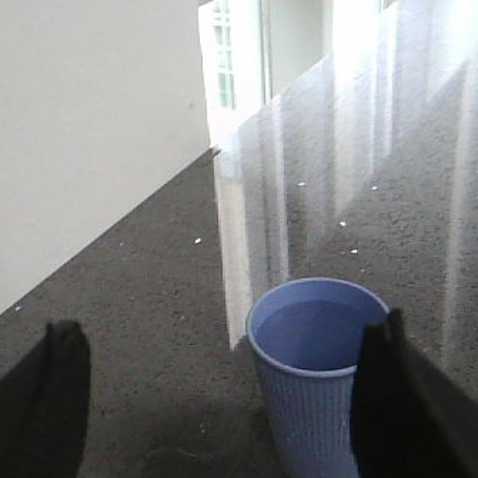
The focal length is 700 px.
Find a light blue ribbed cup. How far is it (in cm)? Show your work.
Location: (306, 326)
Opposite edges: (288, 476), (324, 279)
Span in the image = √((324 − 288)² + (476 − 279)²) = 200 px
Physical span ≈ 12.0 cm
Depth = focal length × physical span / span in the image = 700 × 12.0 / 200 = 42.0 cm
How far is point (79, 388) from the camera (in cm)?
10.4
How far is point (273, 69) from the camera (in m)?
1.707
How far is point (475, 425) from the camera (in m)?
0.082
